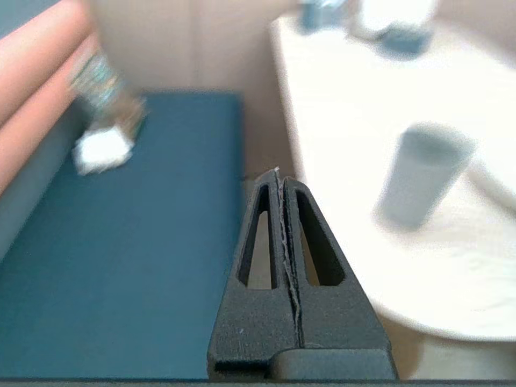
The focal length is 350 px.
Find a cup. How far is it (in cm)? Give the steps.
Position in the image: (421, 173)
Opposite edges: (392, 166), (449, 187)
Size in the image = sqrt((449 - 392)**2 + (187 - 166)**2) = 61 px
Real size ~ 6.8 cm
Distance from the camera = focal length * real size / size in the image = 350 * 6.8 / 61 = 39.0 cm
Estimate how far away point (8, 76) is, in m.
0.764
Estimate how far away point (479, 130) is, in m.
0.666
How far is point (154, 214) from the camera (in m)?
0.930
